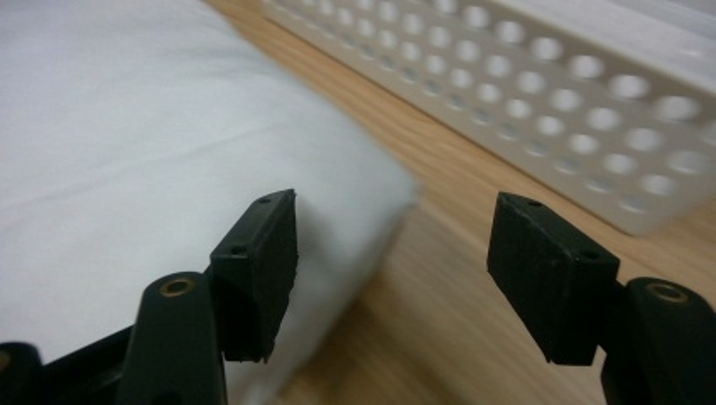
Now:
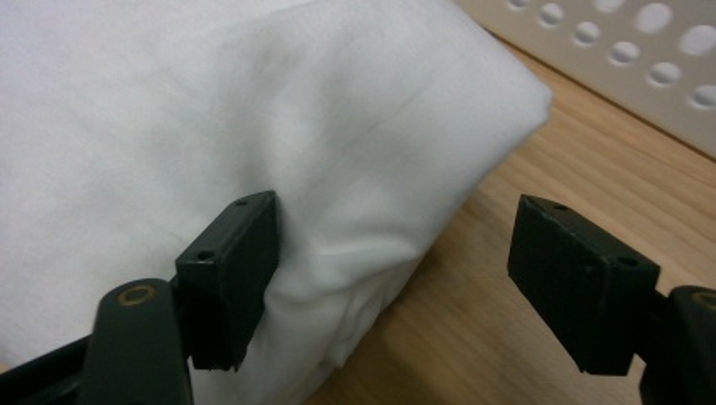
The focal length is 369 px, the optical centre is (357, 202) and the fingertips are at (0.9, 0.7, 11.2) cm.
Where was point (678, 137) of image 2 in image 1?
[587, 211]
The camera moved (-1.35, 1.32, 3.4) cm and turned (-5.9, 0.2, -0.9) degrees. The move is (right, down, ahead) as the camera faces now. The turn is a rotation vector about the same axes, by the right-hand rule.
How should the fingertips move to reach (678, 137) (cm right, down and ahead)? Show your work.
In image 1: (587, 211)
Lens distortion: small
With the camera's turn undone = (587, 211) rotated by (5.9, -0.2, 0.9) degrees = (586, 177)
Shift in x = 586 − 678 = -92 px
Pixels from centre = 586 − 357 = 229 px
Depth = (focal length × move right − pixels from centre × move ahead) ÷ shift = (369 × (-1.35) − 229 × 3.4) ÷ (-92) = (-498.15 − 778.6) ÷ (-92) = -1276.75 ÷ (-92) = 13.9 cm
Right of the camera = (x − centre x) × depth ÷ focal length = (678 − 357) × 13.9 ÷ 369 = 12.1 cm
Down from the camera = (y − centre y) × depth ÷ focal length = (137 − 202) × 13.9 ÷ 369 = -2.4 cm
From the fingertips = (right, down, depth) − fingertips = (12.1, -2.4, 13.9) − (0.9, 0.7, 11.2) = (11.2, -3.1, 2.7) cm
If I closed now, would that point be between the fingertips? no
